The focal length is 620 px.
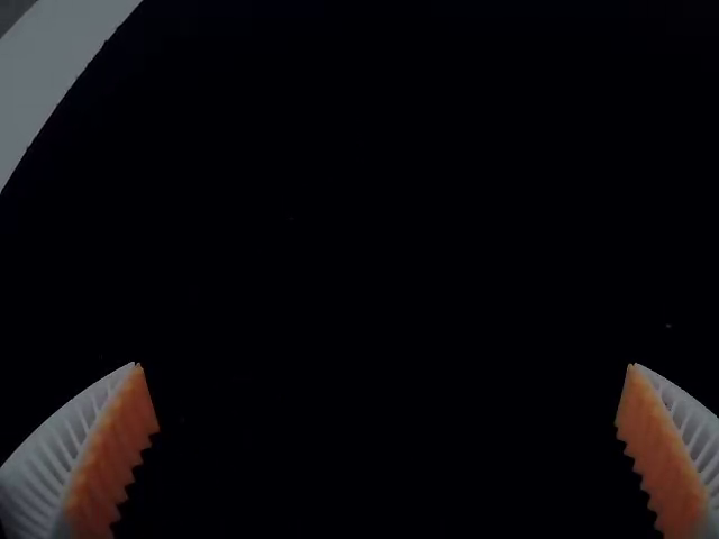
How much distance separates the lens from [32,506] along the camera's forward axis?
0.257 feet

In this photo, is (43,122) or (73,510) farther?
(43,122)

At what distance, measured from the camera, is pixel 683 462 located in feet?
0.319

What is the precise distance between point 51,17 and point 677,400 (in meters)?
0.607

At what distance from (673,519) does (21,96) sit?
1.533 feet

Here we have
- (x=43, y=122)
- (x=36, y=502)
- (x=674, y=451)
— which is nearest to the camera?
(x=36, y=502)

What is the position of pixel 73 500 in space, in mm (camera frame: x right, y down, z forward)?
(-53, 37, 84)

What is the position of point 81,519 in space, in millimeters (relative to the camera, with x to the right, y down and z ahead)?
(-53, 41, 85)

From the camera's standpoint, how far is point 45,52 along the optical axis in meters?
0.411

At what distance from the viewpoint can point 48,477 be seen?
0.278 feet

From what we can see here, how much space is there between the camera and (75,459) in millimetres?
90

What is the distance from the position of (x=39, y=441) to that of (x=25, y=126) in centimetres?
33.4

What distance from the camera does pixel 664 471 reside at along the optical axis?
0.104 meters

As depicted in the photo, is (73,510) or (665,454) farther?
(665,454)

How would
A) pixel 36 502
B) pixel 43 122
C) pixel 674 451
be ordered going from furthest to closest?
pixel 43 122
pixel 674 451
pixel 36 502

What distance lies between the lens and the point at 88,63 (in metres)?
0.382

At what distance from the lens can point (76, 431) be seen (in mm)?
96

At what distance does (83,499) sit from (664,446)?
0.353 feet

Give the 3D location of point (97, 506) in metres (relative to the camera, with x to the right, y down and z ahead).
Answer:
(-0.053, 0.041, 0.092)

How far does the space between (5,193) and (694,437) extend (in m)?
0.328

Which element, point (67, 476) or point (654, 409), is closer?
point (67, 476)

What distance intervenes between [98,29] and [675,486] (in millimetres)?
504

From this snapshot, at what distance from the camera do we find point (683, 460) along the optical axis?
0.097 metres
